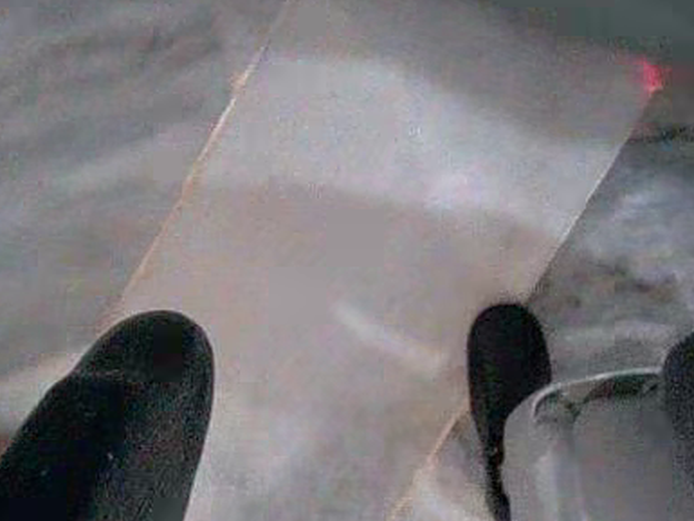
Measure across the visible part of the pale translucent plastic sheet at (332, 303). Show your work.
True size ≈ 29.3 cm
Endpoints: (170, 219), (464, 372)
Size in the image = √((464 − 170)² + (372 − 219)²) = 331 px
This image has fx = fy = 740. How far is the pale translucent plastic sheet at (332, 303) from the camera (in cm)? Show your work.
Distance from the camera = focal length × true size / size in the image = 740 × 29.3 / 331 = 65.5 cm
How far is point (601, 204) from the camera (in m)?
0.612
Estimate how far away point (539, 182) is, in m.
0.617
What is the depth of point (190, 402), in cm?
9.1
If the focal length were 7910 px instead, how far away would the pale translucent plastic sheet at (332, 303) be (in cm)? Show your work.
Distance from the camera = focal length × true size / size in the image = 7910 × 29.3 / 331 = 700.2 cm
